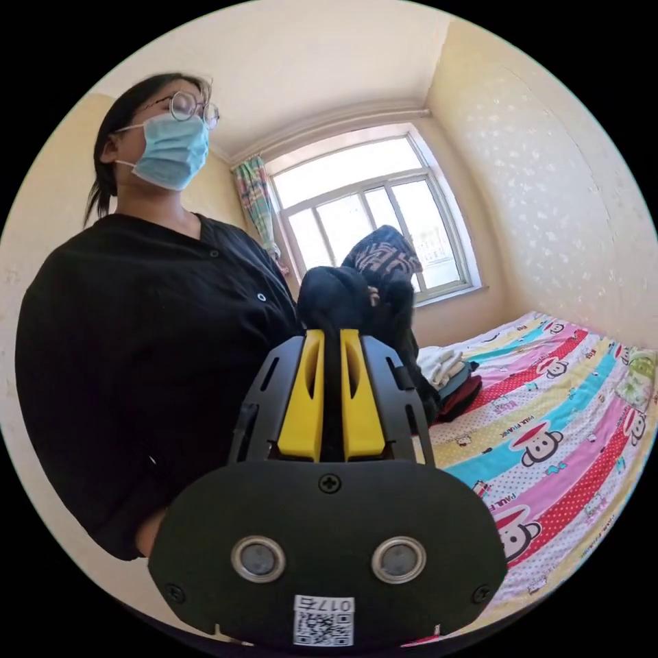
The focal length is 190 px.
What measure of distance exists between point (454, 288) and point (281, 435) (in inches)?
73.45

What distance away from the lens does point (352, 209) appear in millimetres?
1521

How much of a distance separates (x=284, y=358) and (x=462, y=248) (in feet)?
6.412

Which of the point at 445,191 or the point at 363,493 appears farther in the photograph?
the point at 445,191

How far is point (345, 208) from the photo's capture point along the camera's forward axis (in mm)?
1530

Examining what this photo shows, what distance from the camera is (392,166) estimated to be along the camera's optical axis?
1.337 meters

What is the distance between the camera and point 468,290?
4.310 feet

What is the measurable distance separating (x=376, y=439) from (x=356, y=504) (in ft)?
0.084

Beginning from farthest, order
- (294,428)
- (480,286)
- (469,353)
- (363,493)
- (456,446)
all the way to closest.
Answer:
(480,286) > (469,353) > (456,446) > (294,428) > (363,493)

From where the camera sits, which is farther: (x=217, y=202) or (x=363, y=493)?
(x=217, y=202)

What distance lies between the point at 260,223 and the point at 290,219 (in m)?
0.372

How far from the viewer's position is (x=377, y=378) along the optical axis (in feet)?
0.271

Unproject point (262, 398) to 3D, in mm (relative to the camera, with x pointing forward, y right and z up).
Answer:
(75, -26, -26)

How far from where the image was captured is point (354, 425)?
65 mm

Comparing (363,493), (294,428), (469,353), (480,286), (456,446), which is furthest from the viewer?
(480,286)

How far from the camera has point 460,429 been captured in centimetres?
52.1

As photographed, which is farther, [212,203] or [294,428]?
[212,203]

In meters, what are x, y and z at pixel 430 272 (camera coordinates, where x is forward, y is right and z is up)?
(1.545, 0.946, 0.566)

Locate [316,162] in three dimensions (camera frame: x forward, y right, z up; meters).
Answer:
(1.447, -0.101, 1.707)

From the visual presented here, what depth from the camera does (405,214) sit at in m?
1.456

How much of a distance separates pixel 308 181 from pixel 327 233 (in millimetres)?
604

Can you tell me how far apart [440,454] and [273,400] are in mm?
650

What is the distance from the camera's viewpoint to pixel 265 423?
66 millimetres
